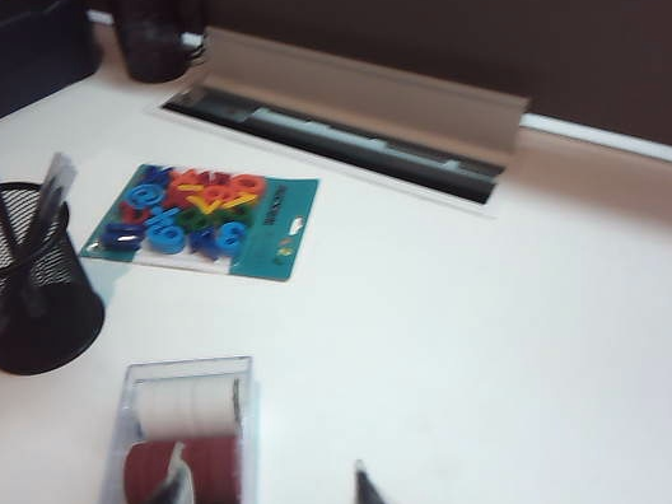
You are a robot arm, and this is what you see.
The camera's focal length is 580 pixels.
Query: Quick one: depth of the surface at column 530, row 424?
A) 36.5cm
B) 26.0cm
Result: A
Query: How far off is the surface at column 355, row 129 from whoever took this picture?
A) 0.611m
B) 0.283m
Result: A
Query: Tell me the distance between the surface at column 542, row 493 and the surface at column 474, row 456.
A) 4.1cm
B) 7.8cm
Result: A
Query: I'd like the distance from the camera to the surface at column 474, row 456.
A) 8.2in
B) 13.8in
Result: B
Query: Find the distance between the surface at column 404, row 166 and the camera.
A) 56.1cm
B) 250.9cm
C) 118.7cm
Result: A
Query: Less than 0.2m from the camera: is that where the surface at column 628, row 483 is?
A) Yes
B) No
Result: B
